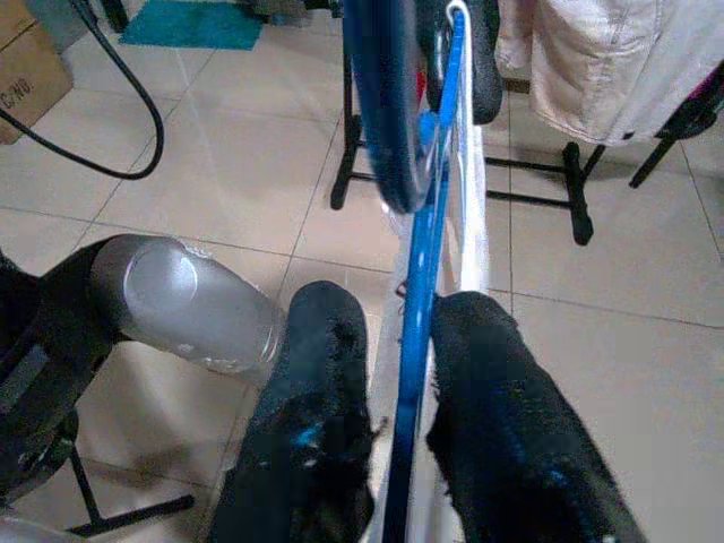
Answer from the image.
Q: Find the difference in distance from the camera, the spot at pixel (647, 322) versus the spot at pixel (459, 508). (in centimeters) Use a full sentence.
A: Relative to the camera, the spot at pixel (647, 322) is deeper than the spot at pixel (459, 508) by 89.0 centimetres.
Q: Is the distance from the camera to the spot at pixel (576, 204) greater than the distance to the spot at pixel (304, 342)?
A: Yes
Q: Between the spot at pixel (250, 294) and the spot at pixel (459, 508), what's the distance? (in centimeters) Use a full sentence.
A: The segment joining the spot at pixel (250, 294) and the spot at pixel (459, 508) has a length of 38.8 centimetres.
